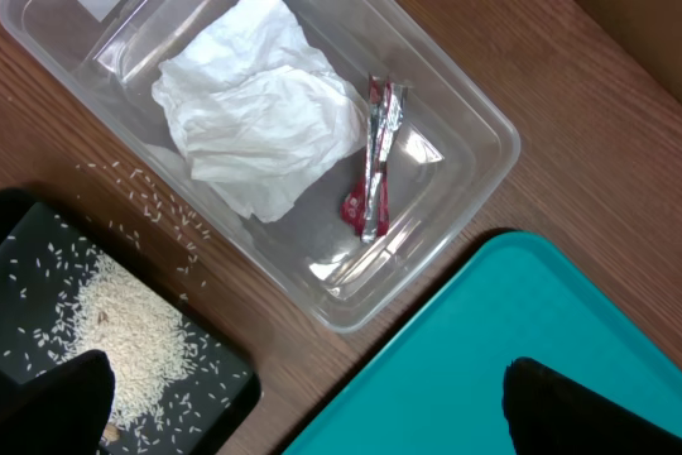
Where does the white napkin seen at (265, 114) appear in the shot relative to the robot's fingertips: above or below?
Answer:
above
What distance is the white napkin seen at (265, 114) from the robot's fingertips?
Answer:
~10.5 inches
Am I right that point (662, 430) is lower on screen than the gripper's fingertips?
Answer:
yes
